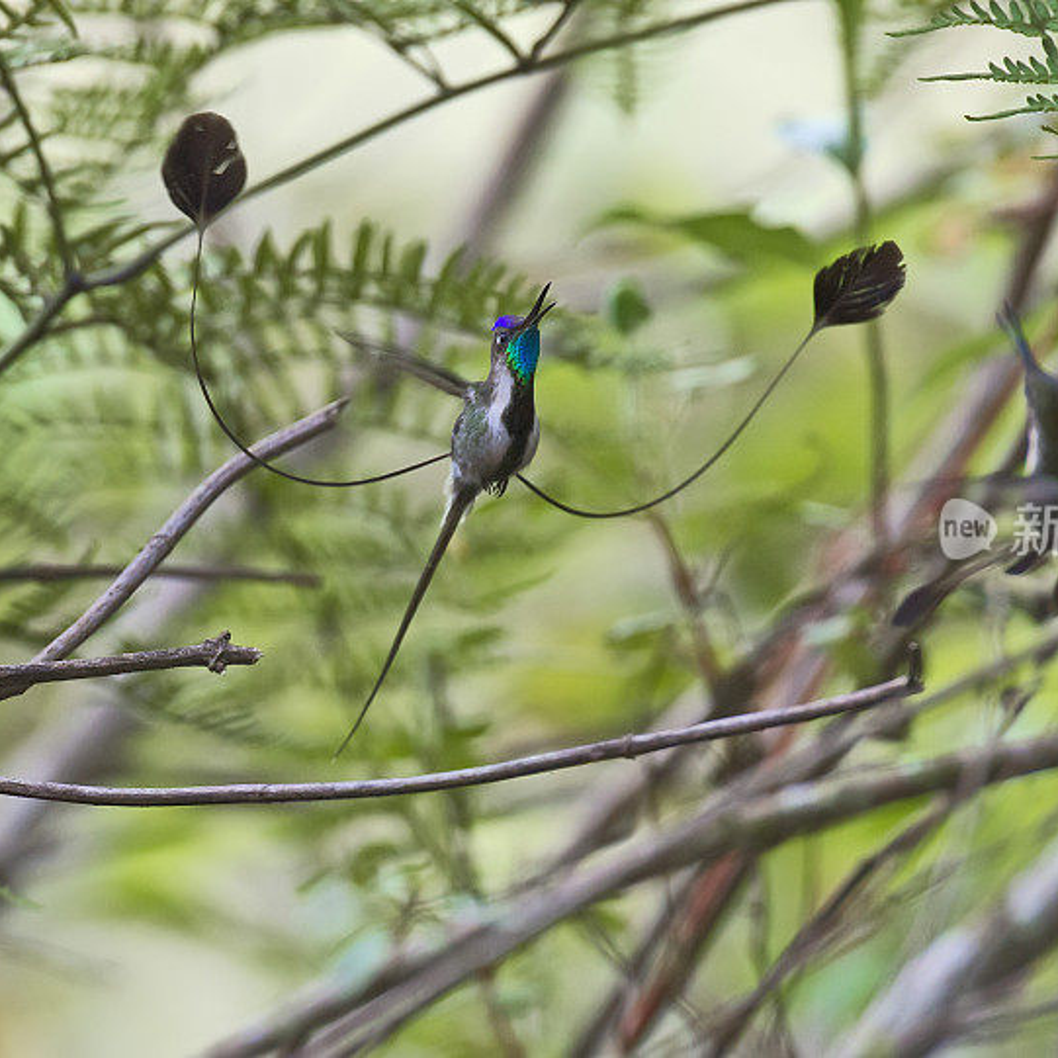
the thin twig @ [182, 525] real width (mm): 4
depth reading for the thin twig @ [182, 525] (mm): 452
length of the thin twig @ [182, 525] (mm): 77
